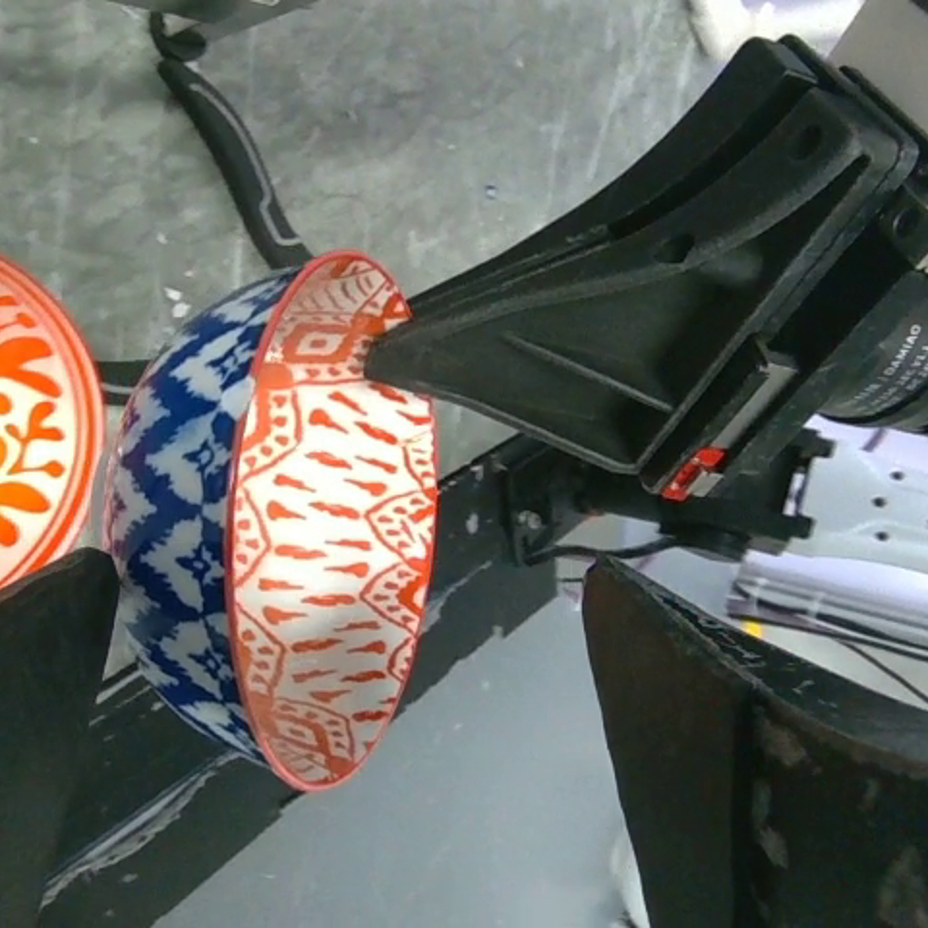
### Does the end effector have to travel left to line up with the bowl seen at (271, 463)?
yep

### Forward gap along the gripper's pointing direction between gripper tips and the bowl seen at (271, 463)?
2.2 in

